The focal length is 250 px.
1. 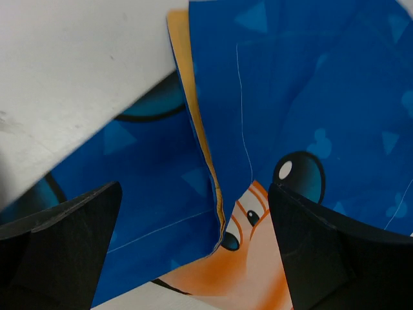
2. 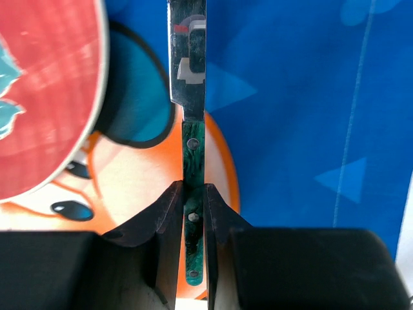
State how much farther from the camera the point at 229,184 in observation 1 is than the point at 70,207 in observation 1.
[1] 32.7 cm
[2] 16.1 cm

[2]

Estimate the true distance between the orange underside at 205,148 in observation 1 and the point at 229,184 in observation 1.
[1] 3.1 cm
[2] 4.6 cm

[2]

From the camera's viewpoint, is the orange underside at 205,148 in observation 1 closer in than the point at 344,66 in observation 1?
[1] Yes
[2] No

[1]

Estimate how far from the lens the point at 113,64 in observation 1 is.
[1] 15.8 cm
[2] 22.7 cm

[2]

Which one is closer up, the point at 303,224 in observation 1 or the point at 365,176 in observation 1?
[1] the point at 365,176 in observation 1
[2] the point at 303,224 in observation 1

[2]

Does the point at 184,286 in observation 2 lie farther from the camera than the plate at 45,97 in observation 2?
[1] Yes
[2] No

[1]

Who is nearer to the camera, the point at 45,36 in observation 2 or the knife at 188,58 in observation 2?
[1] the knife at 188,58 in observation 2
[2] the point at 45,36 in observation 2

[1]

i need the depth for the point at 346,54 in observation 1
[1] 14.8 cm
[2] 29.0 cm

[2]

